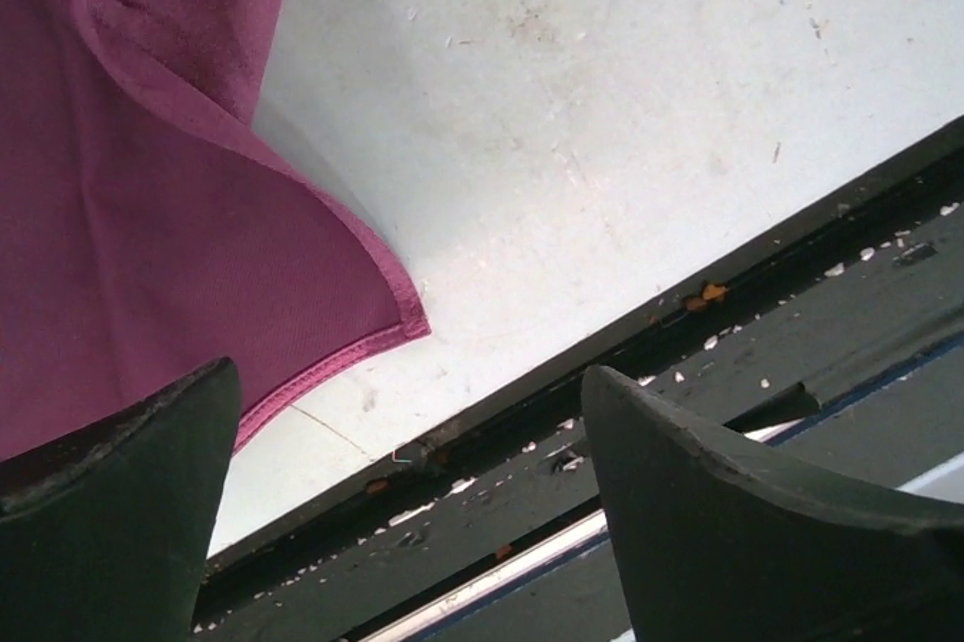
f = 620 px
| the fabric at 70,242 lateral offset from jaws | 10.5 centimeters left |
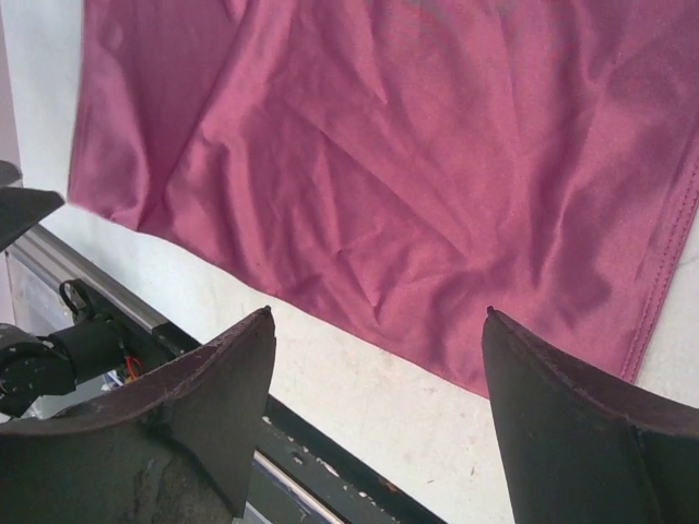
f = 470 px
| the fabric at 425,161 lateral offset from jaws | 2.7 centimeters right |
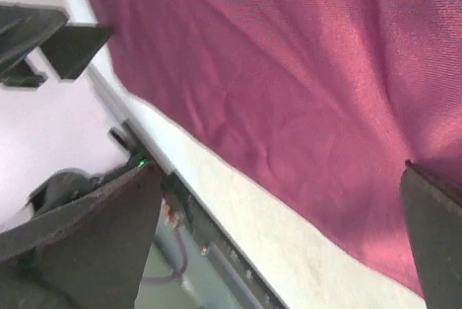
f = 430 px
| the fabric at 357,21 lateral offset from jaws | 2.5 centimeters right |
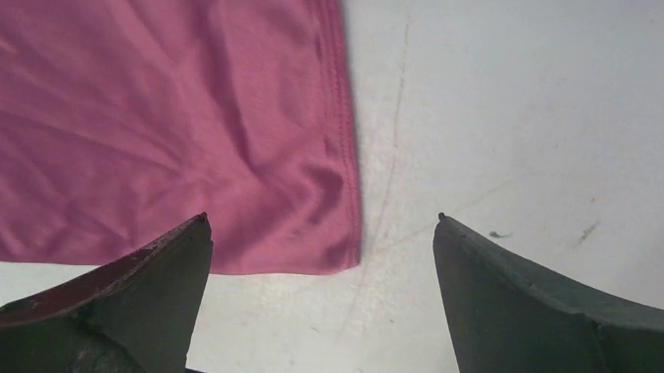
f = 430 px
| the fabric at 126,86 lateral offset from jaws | 10.2 centimeters left |
